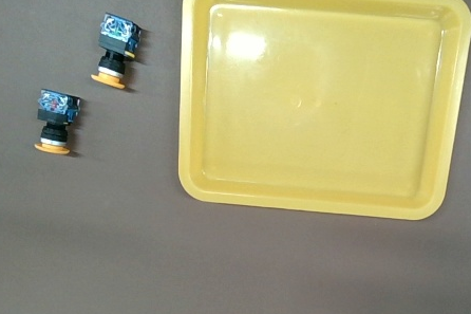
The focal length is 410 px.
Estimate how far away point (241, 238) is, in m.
0.557
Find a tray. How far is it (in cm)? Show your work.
Pixel: (322, 88)
Edges: (181, 84), (458, 108)
Apparent size = sqrt((458 - 181)**2 + (108 - 84)**2) = 278 px
Physical size ~ 33.2 cm
Distance from the camera = focal length * physical size / apparent size = 410 * 33.2 / 278 = 49.0 cm
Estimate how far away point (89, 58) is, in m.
0.514
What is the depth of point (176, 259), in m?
0.567
